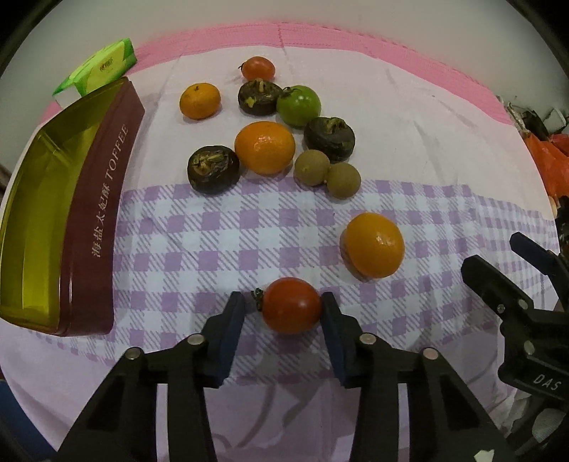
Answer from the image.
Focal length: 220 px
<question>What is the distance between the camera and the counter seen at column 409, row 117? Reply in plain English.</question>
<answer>The distance from the camera to the counter seen at column 409, row 117 comes out to 7.4 inches.</answer>
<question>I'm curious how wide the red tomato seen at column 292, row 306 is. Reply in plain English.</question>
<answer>Width-wise, the red tomato seen at column 292, row 306 comes in at 1.3 inches.</answer>
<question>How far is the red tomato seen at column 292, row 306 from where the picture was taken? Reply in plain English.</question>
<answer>The distance from the camera to the red tomato seen at column 292, row 306 is 4.1 inches.</answer>
